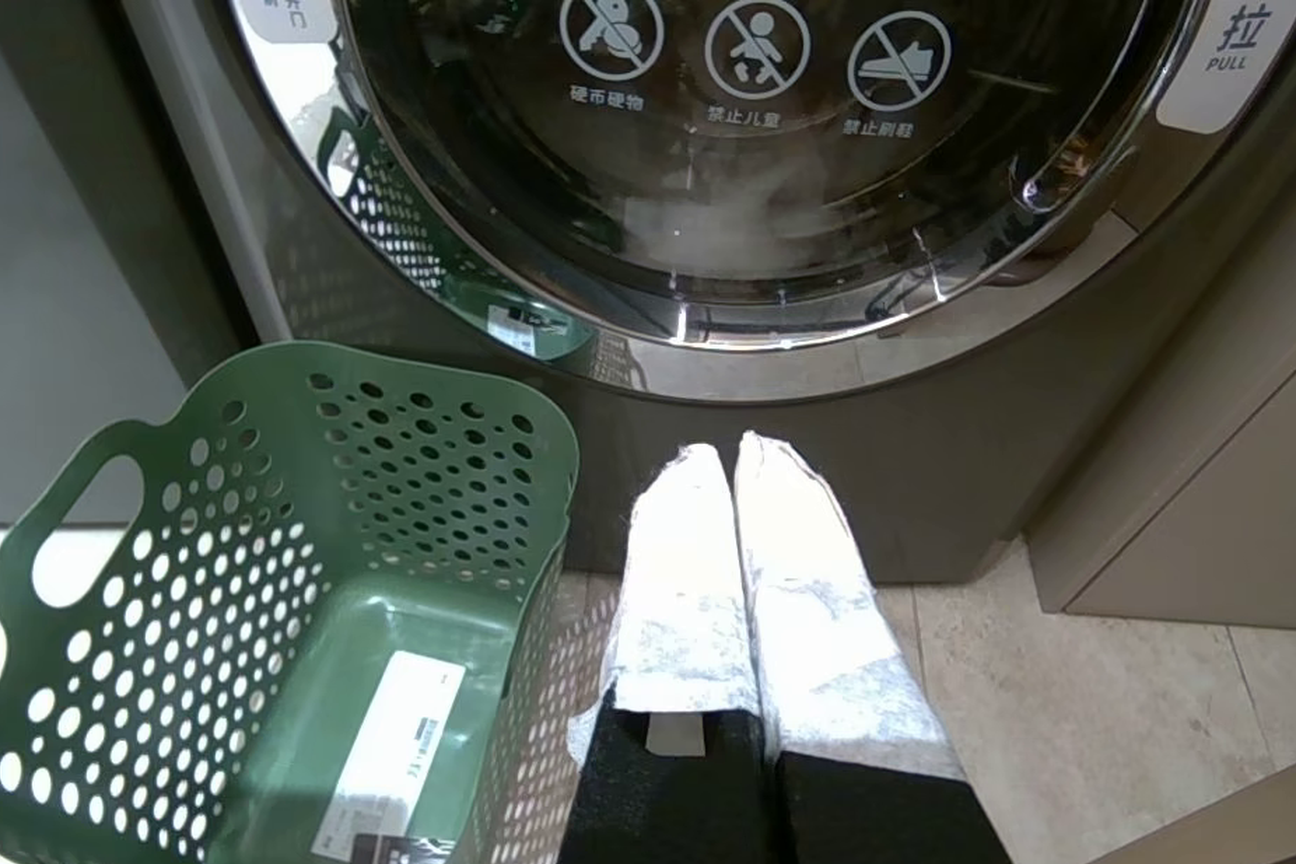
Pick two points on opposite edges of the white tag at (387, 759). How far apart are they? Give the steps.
Actual size ≈ 6.8 cm
Edge pixels: (353, 746), (426, 775)
Apparent size = √((426 - 353)² + (775 - 746)²) = 79 px
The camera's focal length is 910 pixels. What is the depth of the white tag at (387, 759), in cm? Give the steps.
Distance from the camera = focal length × actual size / apparent size = 910 × 6.8 / 79 = 78.3 cm
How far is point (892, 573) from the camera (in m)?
0.871
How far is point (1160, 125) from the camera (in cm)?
46.6
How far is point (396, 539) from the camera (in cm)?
81.0
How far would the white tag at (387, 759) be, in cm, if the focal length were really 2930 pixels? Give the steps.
Distance from the camera = focal length × actual size / apparent size = 2930 × 6.8 / 79 = 252.2 cm
